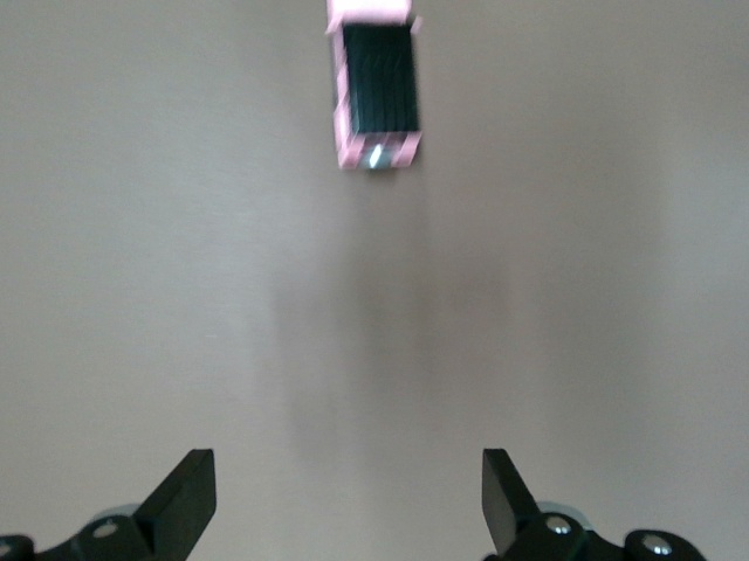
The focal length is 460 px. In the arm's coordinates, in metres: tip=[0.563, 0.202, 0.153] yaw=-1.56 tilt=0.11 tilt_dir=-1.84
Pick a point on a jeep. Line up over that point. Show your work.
Jeep: at (378, 101)
Spot straight below the gripper: (339, 348)
Error right in the picture ≈ 0.028 m
Error up in the picture ≈ 0.160 m
Picture right, in the arm's axes = (cos(yaw), sin(yaw)) = (cos(-1.56), sin(-1.56)) = (0.011, -1.000)
Picture up, in the arm's axes = (-sin(yaw), cos(yaw)) = (1.000, 0.011)
Move = error right · picture right + error up · picture up = 0.028 · (0.011, -1.000) + 0.160 · (1.000, 0.011) = (0.160, -0.026) m
New position = tip + move = (0.563, 0.202) + (0.160, -0.026) = (0.723, 0.176) m
Length of the move = √(0.160² + (-0.026)²) = 0.162 m
Lined up already (within 0.02 m)? 0.162 ≥ 0.02, so no
